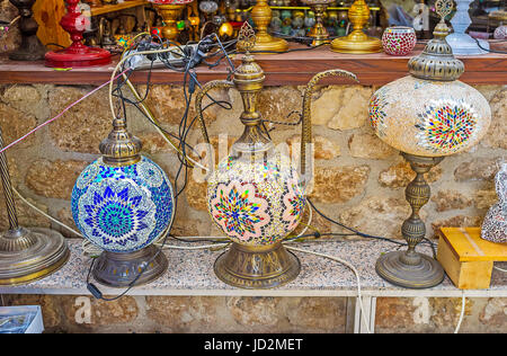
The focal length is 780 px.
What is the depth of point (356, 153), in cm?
151.9
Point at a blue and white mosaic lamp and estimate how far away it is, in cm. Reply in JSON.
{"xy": [124, 211], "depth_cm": 134.0}
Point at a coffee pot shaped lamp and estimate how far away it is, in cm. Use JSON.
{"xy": [257, 186], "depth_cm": 131.5}
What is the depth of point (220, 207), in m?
1.347
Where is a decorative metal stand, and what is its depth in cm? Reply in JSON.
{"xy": [414, 233], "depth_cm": 141.9}
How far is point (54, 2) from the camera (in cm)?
160.9
